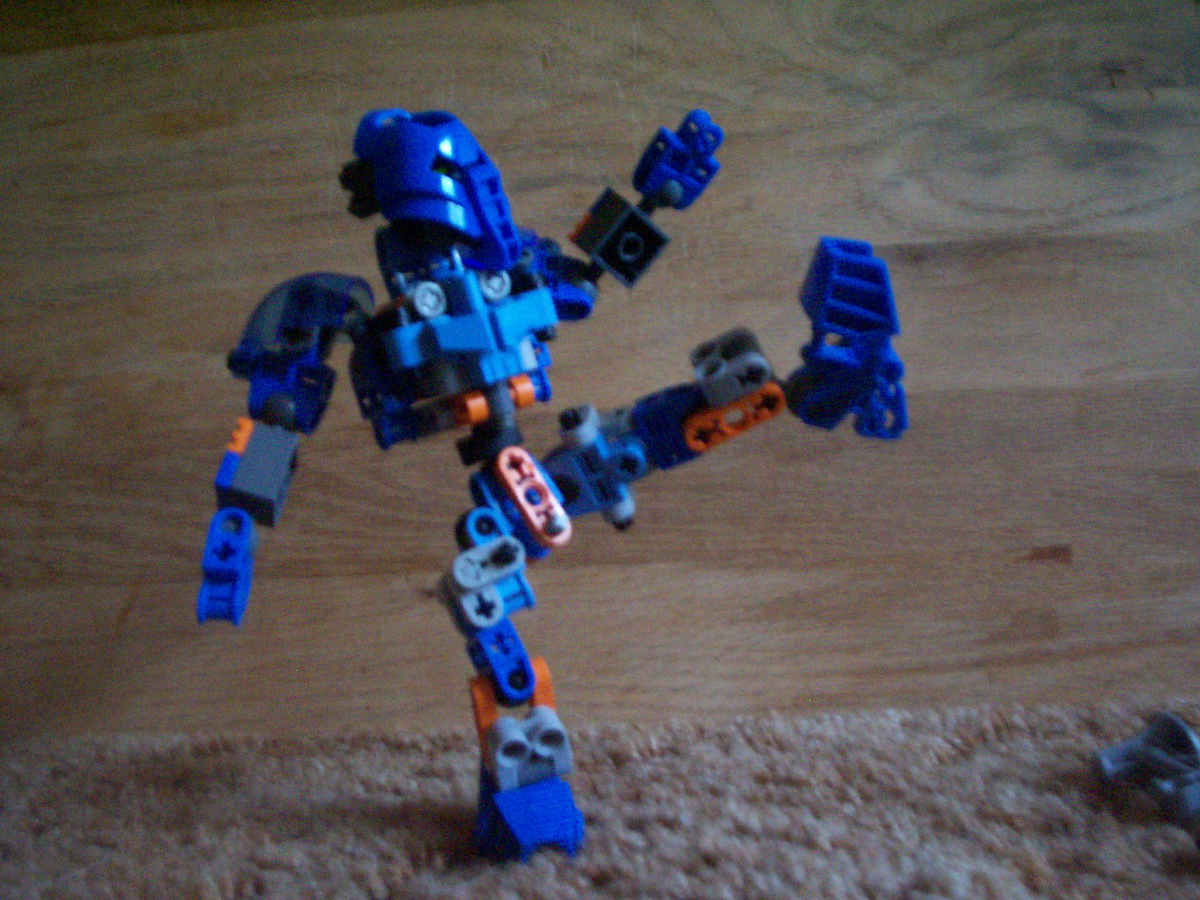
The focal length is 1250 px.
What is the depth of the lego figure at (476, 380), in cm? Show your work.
Edges: (895, 301), (479, 832)
Physical span ≈ 14.8 cm
Apparent span = √((895 - 479)² + (832 - 301)²) = 675 px
Depth = focal length · physical span / apparent span = 1250 · 14.8 / 675 = 27.4 cm
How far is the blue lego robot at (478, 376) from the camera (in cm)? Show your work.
Edges: (894, 297), (477, 834)
Physical span ≈ 14.9 cm
Apparent span = √((894 - 477)² + (834 - 297)²) = 680 px
Depth = focal length · physical span / apparent span = 1250 · 14.9 / 680 = 27.4 cm
